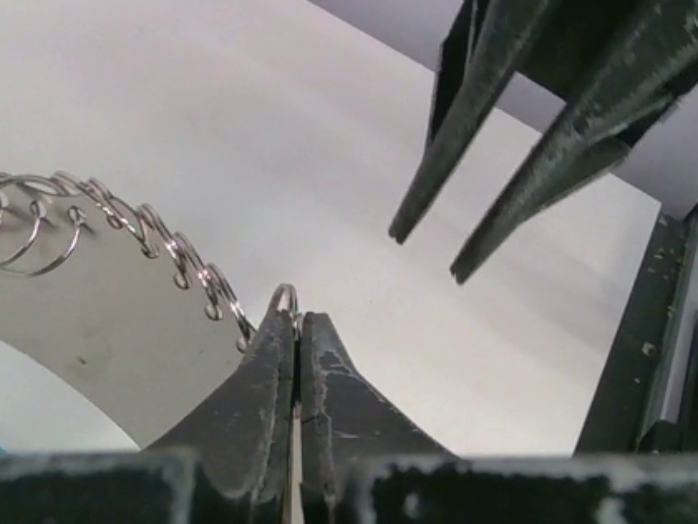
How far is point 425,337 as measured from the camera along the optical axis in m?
0.420

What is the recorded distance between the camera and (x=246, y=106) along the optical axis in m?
0.552

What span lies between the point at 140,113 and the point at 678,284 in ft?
1.457

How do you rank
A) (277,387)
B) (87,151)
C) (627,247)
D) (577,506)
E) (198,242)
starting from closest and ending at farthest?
(577,506) → (277,387) → (198,242) → (87,151) → (627,247)

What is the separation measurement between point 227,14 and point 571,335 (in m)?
0.435

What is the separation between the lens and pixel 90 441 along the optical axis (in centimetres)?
29.0

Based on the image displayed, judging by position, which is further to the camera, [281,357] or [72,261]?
[72,261]

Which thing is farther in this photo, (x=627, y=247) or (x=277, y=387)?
(x=627, y=247)

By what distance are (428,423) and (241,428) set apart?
0.296 meters

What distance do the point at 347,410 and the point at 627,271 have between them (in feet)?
1.719

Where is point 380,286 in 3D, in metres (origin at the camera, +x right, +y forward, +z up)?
(0.019, 0.443, -0.015)

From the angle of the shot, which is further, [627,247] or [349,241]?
[627,247]

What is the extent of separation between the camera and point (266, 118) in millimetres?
548

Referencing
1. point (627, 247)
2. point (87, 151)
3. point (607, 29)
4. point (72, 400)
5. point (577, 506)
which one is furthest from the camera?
point (627, 247)

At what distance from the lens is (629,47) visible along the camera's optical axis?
157 mm

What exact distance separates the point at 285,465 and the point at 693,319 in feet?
1.732

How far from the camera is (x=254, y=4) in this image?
0.718 m

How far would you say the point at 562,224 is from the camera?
23.33 inches

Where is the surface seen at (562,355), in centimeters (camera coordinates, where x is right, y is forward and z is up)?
(13.3, 45.6, -5.8)

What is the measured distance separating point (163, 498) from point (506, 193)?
145 mm

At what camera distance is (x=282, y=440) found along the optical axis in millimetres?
85

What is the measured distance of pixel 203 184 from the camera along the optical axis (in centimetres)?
45.4

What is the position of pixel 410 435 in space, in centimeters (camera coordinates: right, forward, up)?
(0.7, 8.6, -2.1)
